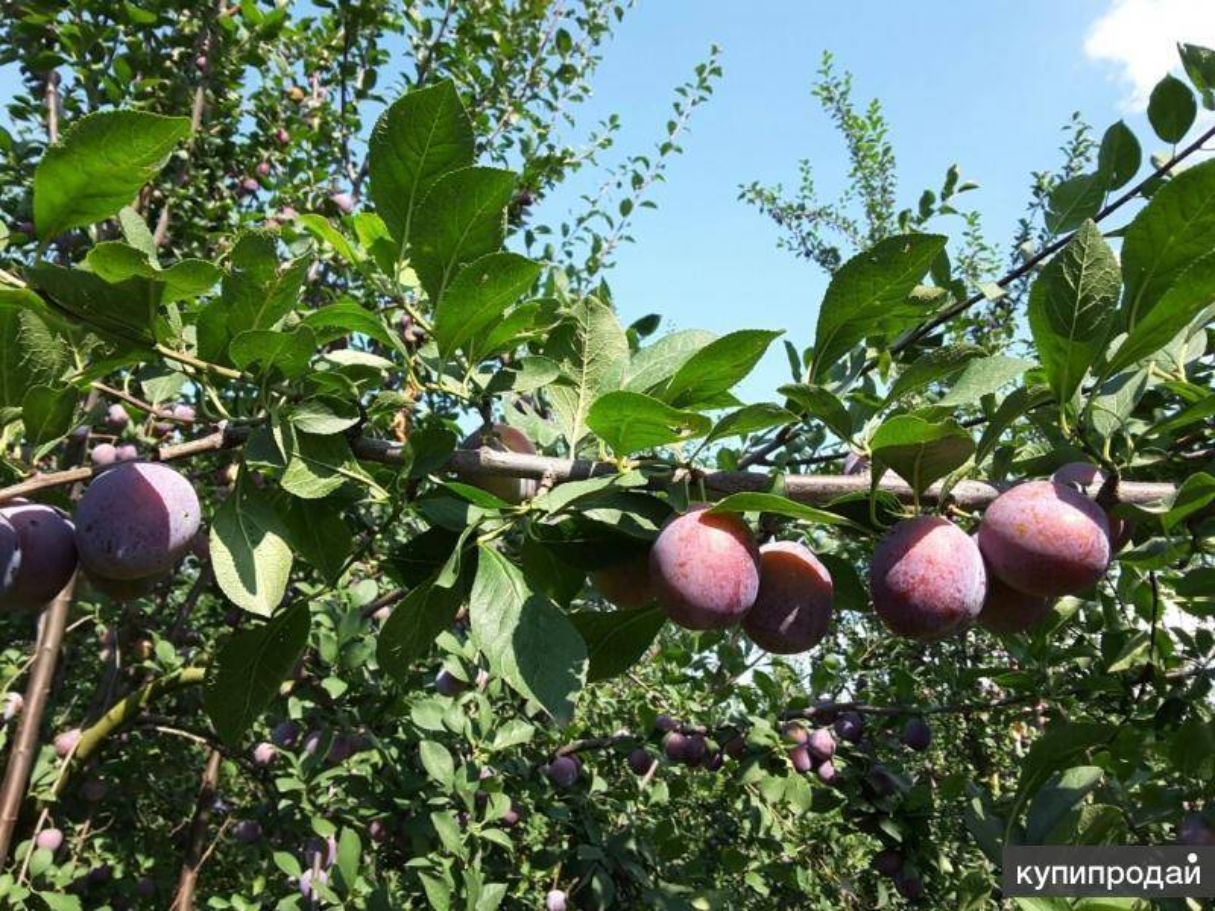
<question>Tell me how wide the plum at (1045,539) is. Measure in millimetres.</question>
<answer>35 mm.</answer>
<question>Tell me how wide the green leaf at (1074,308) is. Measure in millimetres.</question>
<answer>27 mm.</answer>
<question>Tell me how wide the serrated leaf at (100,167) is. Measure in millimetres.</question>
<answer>27 mm.</answer>
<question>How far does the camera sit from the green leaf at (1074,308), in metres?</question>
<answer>0.377 m.</answer>
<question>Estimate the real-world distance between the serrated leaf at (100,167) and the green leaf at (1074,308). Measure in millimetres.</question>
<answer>299 mm.</answer>
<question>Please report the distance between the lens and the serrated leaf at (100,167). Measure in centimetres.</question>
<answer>34.0 cm.</answer>
